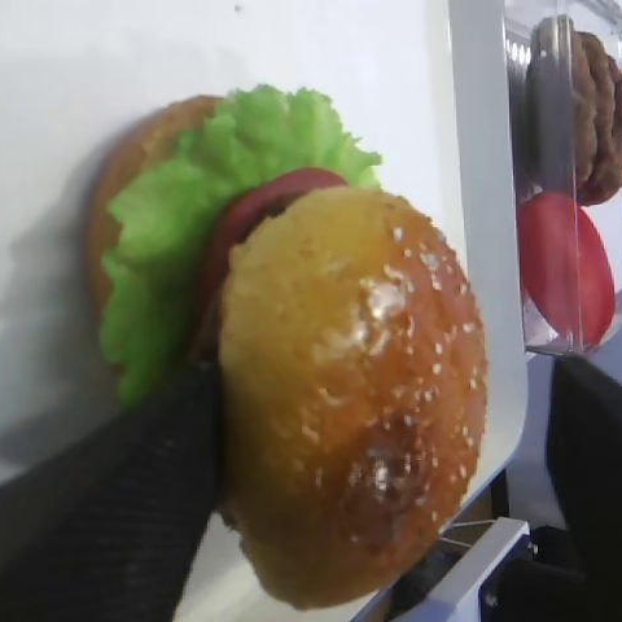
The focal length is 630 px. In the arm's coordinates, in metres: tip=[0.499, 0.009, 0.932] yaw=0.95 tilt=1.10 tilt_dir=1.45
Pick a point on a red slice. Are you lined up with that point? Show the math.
Red slice: at (270, 200)
Going straight down, the gripper lands at: (386, 427)
Gap right in the picture ≈ 0.001 m
Gap up in the picture ≈ 0.048 m
Picture right, in the arm's axes = (cos(yaw), sin(yaw)) = (cos(0.95), sin(0.95)) = (0.582, 0.813)
Picture up, in the arm's axes = (-sin(yaw), cos(yaw)) = (-0.813, 0.582)
Move = gap right × picture right + gap up × picture up = 0.001 × (0.582, 0.813) + 0.048 × (-0.813, 0.582) = (-0.038, 0.029) m
Target = tip + move = (0.499, 0.009) + (-0.038, 0.029) = (0.461, 0.038) m
Length of the move = √((-0.038)² + 0.029²) = 0.048 m
Lined up (within 0.02 m)? 0.048 ≥ 0.02, so no
